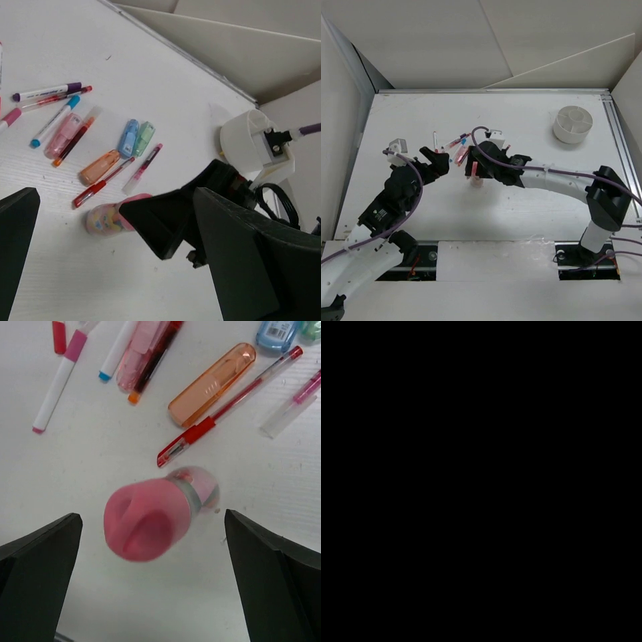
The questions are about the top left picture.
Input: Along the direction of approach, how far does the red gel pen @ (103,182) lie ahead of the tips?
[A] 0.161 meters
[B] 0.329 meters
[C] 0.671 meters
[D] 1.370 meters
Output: A
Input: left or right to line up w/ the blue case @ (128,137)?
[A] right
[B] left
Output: A
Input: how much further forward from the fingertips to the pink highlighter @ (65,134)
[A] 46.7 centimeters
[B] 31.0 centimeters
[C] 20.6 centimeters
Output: C
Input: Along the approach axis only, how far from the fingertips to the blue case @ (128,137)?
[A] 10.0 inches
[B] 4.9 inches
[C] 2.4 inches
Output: A
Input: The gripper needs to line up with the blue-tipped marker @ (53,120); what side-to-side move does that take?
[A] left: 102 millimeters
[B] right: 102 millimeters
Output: A
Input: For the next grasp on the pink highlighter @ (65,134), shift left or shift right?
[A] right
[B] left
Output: B
